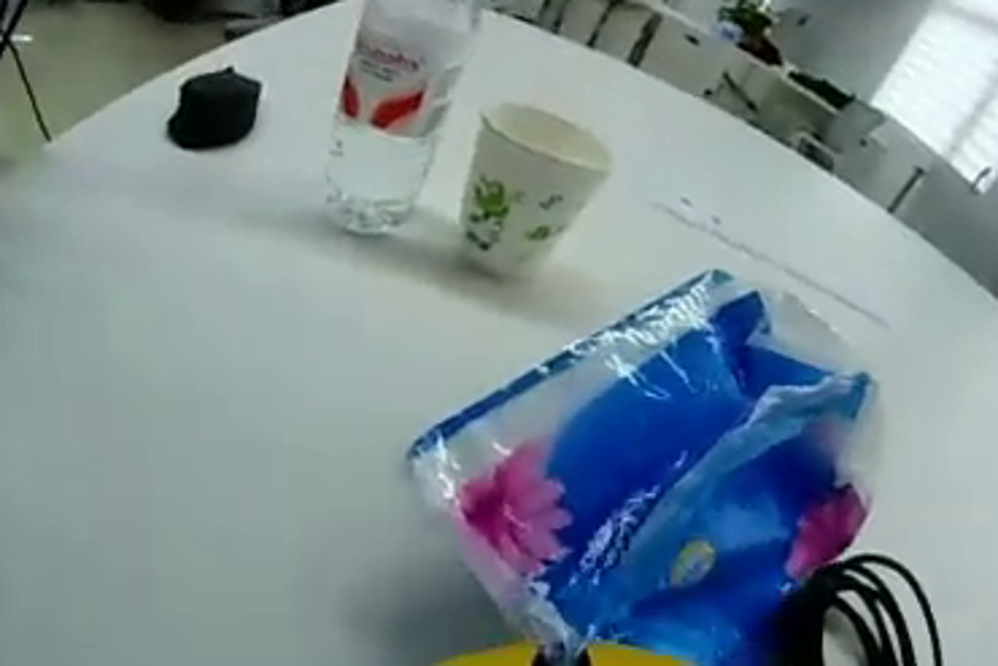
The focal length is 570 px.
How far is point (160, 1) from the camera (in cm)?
194.4
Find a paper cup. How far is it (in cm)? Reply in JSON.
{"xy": [538, 168], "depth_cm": 25.8}
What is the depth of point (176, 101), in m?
0.315
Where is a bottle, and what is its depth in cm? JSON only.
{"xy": [424, 12], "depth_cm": 21.0}
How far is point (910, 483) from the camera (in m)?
0.353
